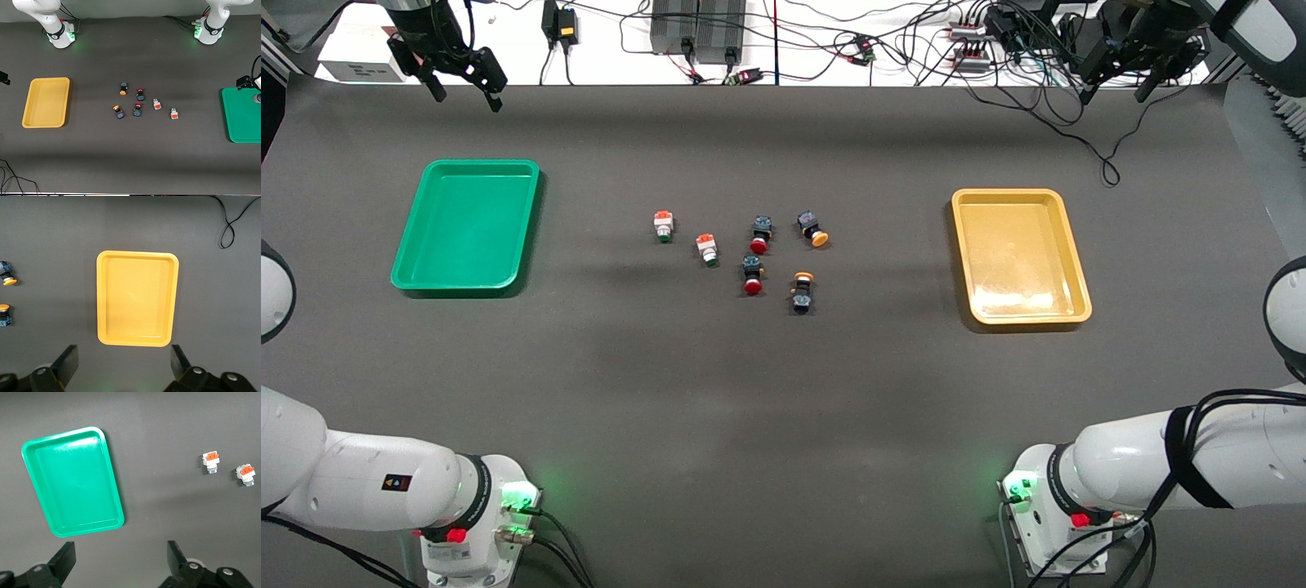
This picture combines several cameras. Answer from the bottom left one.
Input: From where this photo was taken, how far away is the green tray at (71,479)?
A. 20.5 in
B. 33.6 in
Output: A
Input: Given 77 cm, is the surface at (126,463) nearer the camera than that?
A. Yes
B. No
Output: A
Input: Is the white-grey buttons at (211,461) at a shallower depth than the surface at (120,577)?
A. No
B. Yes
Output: B
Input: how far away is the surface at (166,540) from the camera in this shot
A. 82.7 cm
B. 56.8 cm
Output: B
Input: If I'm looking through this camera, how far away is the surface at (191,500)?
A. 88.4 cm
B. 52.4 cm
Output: B
